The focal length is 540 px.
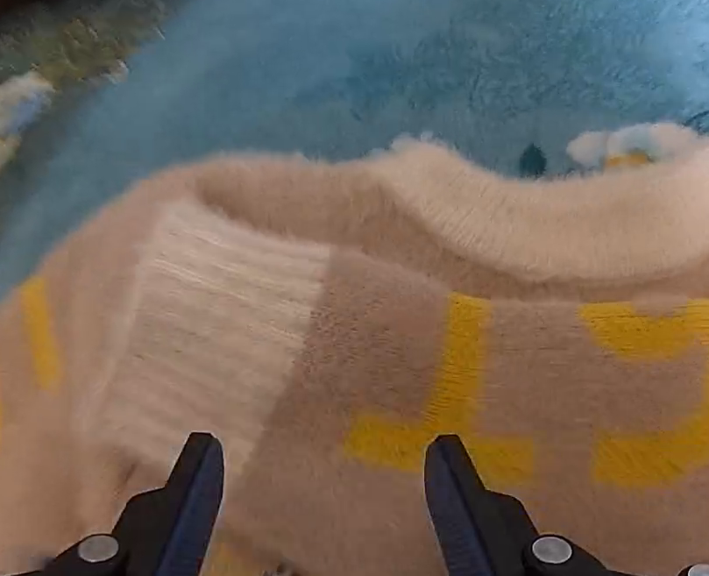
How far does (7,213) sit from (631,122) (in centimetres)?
36.9

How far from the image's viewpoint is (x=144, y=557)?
7.4 centimetres

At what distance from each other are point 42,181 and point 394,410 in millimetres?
296

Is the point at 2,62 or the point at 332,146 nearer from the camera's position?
the point at 332,146

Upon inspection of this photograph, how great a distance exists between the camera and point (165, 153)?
0.28 meters

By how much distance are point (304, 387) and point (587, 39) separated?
0.23 meters

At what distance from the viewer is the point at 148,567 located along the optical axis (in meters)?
0.07

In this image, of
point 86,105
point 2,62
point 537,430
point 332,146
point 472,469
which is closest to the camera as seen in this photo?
point 472,469

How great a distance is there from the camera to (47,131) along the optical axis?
1.156ft

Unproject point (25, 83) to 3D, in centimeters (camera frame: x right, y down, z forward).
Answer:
(-31.8, -20.5, 43.1)

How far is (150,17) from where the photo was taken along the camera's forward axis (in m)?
0.41

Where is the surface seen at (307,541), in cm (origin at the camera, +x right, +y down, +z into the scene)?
(-1.2, 6.7, 13.1)

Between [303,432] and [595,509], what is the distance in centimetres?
8.1

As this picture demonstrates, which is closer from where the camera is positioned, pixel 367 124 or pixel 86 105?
pixel 367 124

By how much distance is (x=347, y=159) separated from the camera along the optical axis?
240 mm

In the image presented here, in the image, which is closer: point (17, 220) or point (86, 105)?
point (17, 220)

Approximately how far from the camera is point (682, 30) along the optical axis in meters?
0.23

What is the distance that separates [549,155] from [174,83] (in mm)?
244

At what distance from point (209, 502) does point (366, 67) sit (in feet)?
0.80

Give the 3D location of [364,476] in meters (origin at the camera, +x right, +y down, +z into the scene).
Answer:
(0.003, 0.049, 0.135)

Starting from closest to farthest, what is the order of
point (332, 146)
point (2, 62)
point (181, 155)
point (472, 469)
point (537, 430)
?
point (472, 469)
point (537, 430)
point (332, 146)
point (181, 155)
point (2, 62)

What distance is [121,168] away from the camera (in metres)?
0.29

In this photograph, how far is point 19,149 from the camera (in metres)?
0.35
